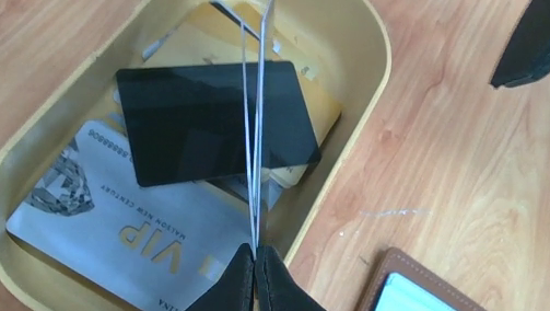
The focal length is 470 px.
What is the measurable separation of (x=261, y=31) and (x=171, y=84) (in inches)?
2.14

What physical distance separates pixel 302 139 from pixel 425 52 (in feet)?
0.40

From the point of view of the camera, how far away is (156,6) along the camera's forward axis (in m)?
0.20

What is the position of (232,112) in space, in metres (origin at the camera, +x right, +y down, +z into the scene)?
(-0.019, -0.019, 0.212)

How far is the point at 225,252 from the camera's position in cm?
19.0

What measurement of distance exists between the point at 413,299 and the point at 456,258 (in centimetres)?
4.4

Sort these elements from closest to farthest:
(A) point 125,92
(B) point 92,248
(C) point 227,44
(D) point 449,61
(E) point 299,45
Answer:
1. (B) point 92,248
2. (A) point 125,92
3. (C) point 227,44
4. (E) point 299,45
5. (D) point 449,61

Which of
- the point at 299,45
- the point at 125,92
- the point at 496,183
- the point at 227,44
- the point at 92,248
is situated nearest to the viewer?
the point at 92,248

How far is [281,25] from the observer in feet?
0.83

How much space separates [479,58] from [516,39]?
0.686ft

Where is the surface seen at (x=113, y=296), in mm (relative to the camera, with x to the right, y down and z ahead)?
(-61, 53, 172)

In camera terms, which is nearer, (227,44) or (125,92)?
(125,92)

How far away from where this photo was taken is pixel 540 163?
29.7 cm

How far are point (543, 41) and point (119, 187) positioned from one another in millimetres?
149

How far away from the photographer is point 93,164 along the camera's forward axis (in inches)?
7.26

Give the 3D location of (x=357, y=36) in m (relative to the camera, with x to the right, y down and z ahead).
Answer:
(0.040, -0.058, 0.238)

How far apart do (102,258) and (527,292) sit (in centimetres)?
22.5

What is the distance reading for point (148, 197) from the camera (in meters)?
0.19

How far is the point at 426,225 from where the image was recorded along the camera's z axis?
250 millimetres

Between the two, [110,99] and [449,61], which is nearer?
[110,99]

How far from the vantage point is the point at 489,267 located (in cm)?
25.5

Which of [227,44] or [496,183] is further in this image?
[496,183]

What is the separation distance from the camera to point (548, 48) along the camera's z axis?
0.349 ft
